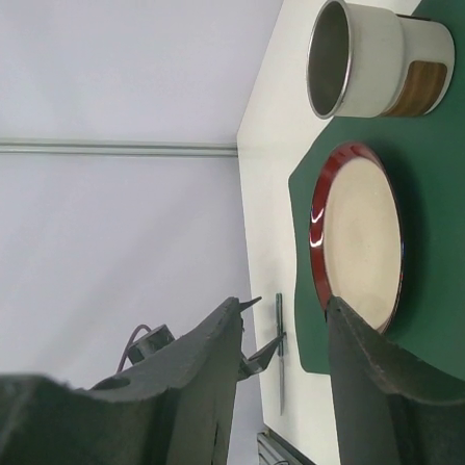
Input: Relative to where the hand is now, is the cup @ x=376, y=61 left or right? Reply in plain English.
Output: To grasp the cup @ x=376, y=61, the jaws have to slide right.
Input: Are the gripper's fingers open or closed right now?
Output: They are open.
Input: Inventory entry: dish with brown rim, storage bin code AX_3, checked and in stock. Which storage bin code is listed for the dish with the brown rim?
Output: The storage bin code listed is AX_3.
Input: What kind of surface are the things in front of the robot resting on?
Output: They are on a dark green mat laid over a pale tabletop.
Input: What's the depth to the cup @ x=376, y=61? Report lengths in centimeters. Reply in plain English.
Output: As far as I can tell, the cup @ x=376, y=61 is 25.3cm from the camera.
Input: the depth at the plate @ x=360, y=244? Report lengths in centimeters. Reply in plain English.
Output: In camera coordinates, the plate @ x=360, y=244 has a depth of 40.3cm.
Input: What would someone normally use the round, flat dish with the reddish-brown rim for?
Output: Serving food.
